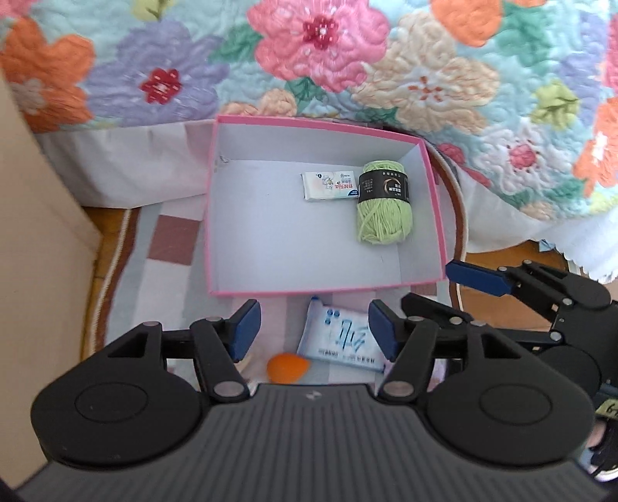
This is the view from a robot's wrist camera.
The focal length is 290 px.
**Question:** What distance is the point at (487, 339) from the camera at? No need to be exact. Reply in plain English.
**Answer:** The z-distance from the camera to the point at (487, 339) is 8 centimeters.

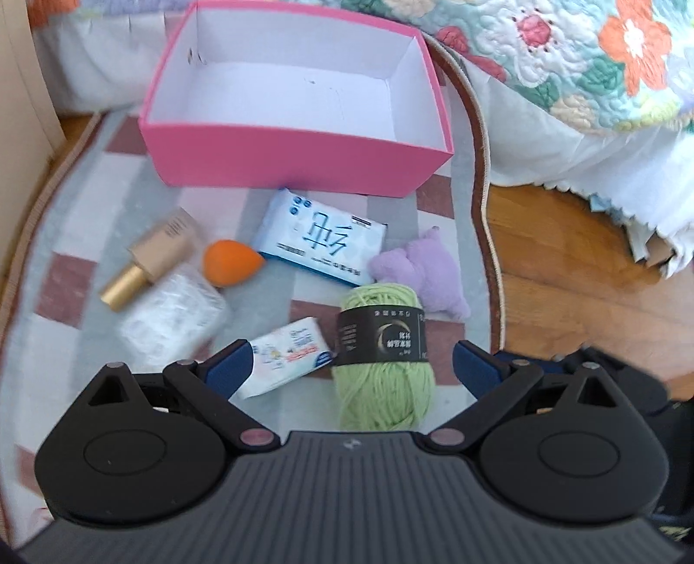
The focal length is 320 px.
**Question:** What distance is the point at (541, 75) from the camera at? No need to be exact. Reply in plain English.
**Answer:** The z-distance from the camera to the point at (541, 75) is 29 centimeters.

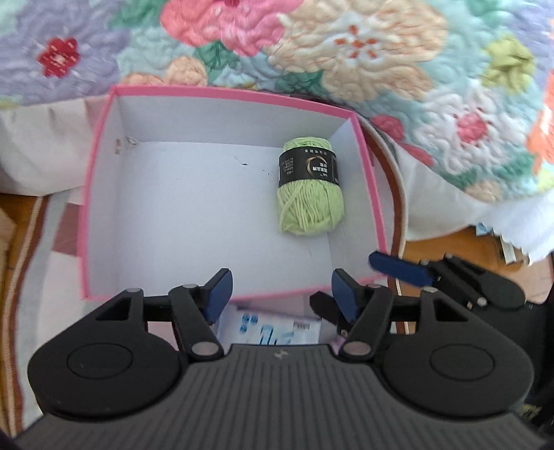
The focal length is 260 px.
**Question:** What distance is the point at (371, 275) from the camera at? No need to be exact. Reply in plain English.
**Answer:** The z-distance from the camera to the point at (371, 275) is 26 centimeters.

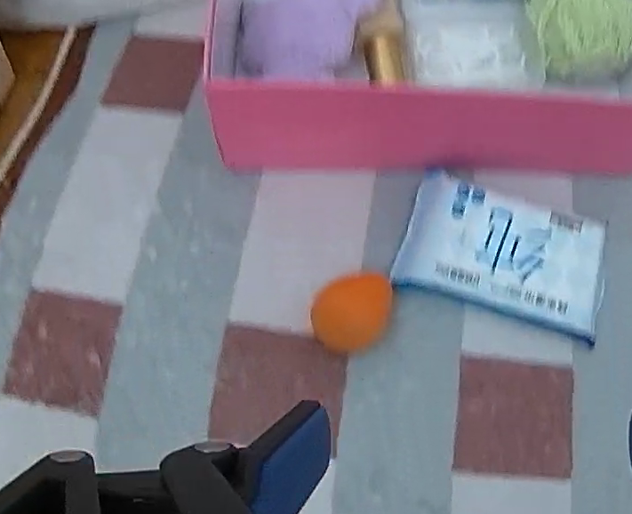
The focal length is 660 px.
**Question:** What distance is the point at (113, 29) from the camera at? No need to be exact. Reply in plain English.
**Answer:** The z-distance from the camera to the point at (113, 29) is 46 centimeters.

